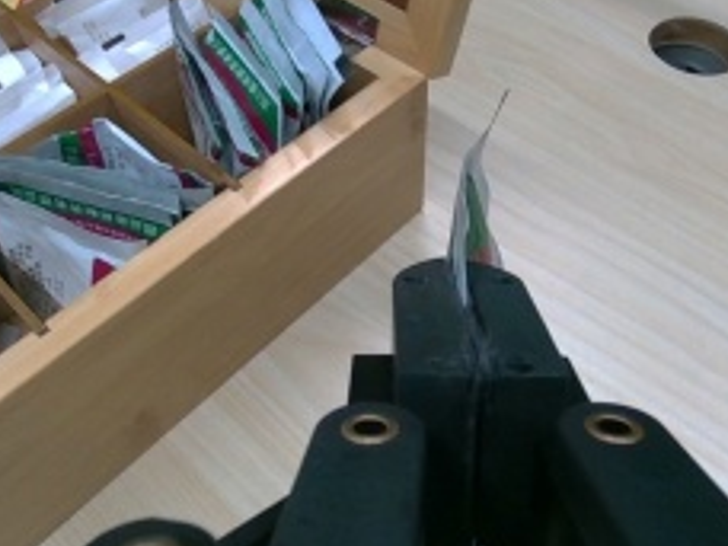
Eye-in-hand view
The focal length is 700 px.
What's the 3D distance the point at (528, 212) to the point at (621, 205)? ~42 mm
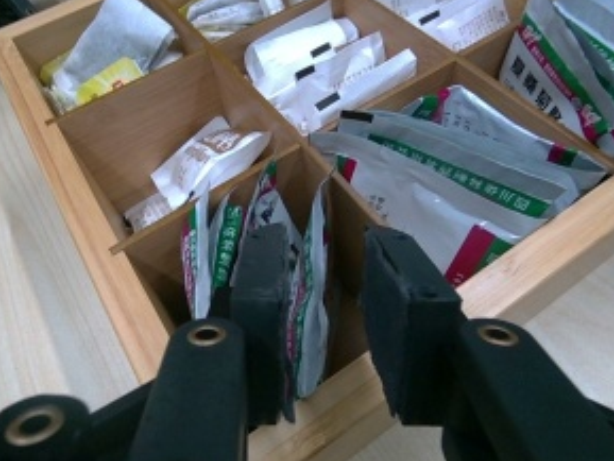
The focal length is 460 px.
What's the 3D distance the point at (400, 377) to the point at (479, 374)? ~16 mm
